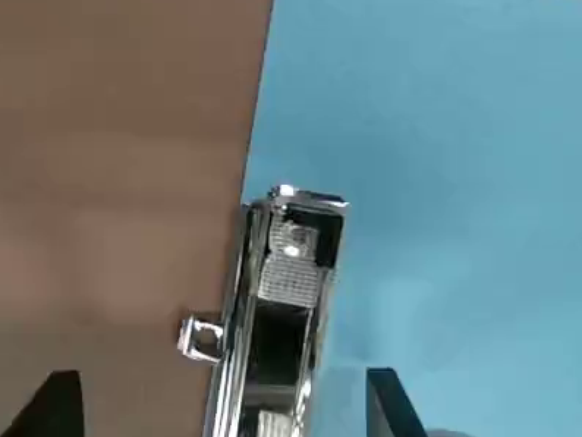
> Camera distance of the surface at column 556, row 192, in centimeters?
15.7 centimeters.
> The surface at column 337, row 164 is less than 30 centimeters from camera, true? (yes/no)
Yes.
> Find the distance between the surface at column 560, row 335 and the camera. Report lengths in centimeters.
16.5 centimeters.
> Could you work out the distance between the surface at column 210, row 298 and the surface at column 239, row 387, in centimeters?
2.6 centimeters.
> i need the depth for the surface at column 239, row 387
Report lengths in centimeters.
16.1 centimeters.
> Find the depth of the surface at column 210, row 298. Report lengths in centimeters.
16.4 centimeters.
